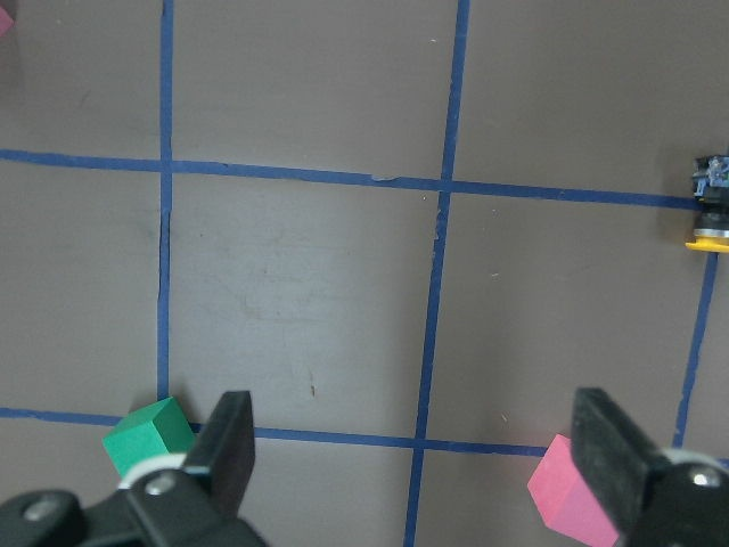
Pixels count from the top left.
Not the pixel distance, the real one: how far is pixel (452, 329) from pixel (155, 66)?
33.5 cm

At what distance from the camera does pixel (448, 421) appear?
49.1 cm

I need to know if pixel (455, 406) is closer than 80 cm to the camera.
yes

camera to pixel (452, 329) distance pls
47.6 cm

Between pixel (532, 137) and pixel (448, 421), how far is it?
26.2 cm

